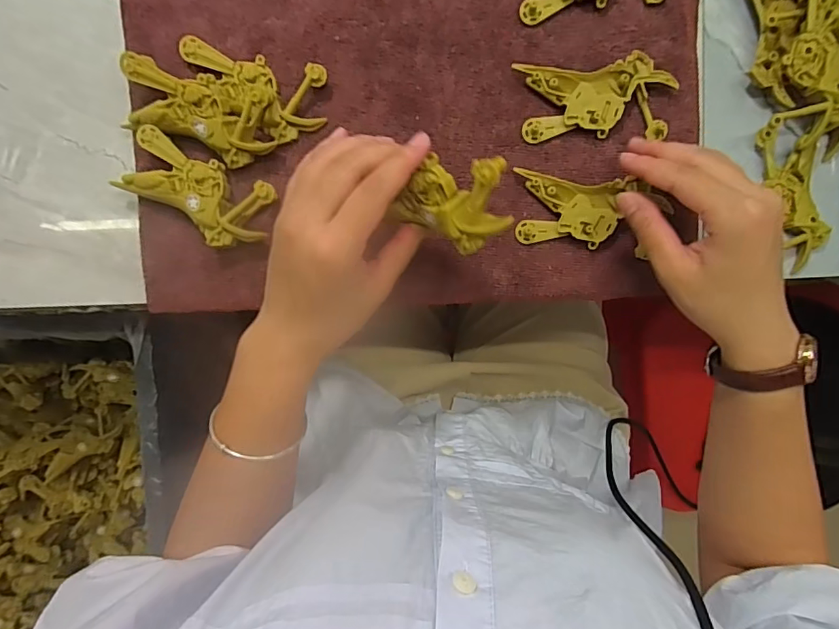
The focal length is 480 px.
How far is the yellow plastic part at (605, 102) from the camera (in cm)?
32.4
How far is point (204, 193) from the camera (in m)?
0.314
